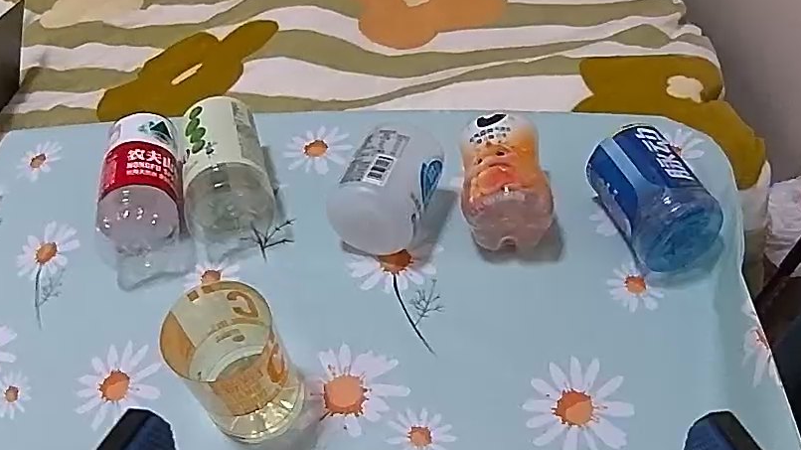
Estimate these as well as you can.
**Question:** From this camera angle, which side of the white bottle near (x=381, y=198) should you search to find the cup near (x=221, y=346): left or right?
**Answer:** Left.

**Question:** Which of the cup near (x=221, y=346) or the white bottle near (x=381, y=198) would a right-to-left scan of the image pass over first?
**Answer:** The white bottle.

